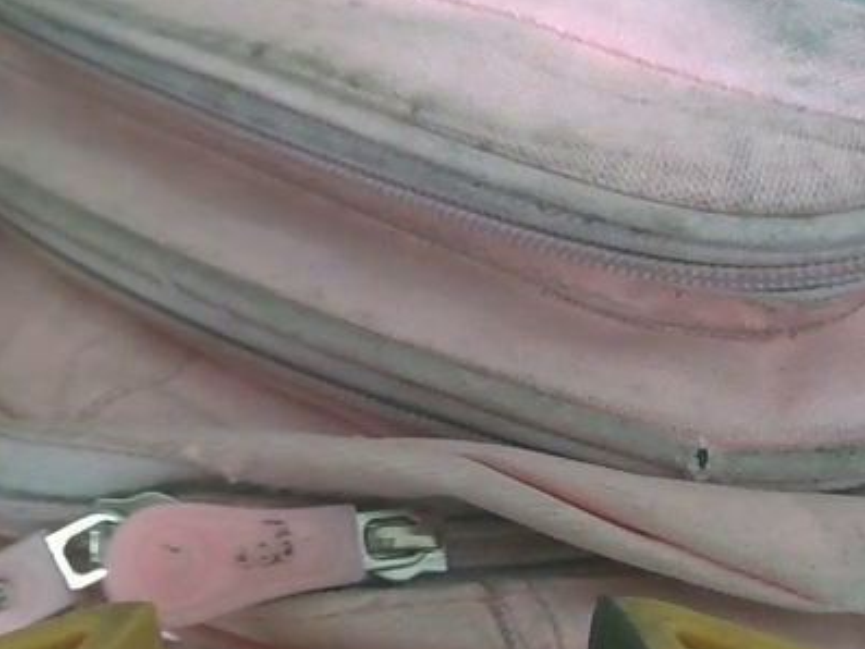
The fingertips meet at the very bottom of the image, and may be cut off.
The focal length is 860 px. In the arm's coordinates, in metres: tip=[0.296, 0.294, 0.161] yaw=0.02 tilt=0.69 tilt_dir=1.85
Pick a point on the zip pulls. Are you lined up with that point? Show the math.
Zip pulls: at (227, 554)
Where the gripper would land, going straight down: (410, 617)
Error right in the image ≈ -0.021 m
Error up in the image ≈ 0.008 m
Image right, in the arm's axes = (cos(yaw), sin(yaw)) = (cos(0.02), sin(0.02)) = (1.000, 0.020)
Image up, in the arm's axes = (-sin(yaw), cos(yaw)) = (-0.020, 1.000)
Move = error right × image right + error up × image up = -0.021 × (1.000, 0.020) + 0.008 × (-0.020, 1.000) = (-0.021, 0.008) m
New position = tip + move = (0.296, 0.294) + (-0.021, 0.008) = (0.275, 0.302) m
Length of the move = √((-0.021)² + 0.008²) = 0.022 m
Lined up (within 0.02 m)? 0.022 ≥ 0.02, so no
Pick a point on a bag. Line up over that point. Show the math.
Bag: at (445, 142)
Where the gripper would land, going straight down: (410, 617)
Error right in the image ≈ 0.006 m
Error up in the image ≈ 0.064 m
Image right, in the arm's axes = (cos(yaw), sin(yaw)) = (cos(0.02), sin(0.02)) = (1.000, 0.020)
Image up, in the arm's axes = (-sin(yaw), cos(yaw)) = (-0.020, 1.000)
Move = error right × image right + error up × image up = 0.006 × (1.000, 0.020) + 0.064 × (-0.020, 1.000) = (0.005, 0.064) m
New position = tip + move = (0.296, 0.294) + (0.005, 0.064) = (0.301, 0.358) m
Length of the move = √(0.005² + 0.064²) = 0.064 m
Lined up before moving (within 0.02 m)? 0.064 ≥ 0.02, so no
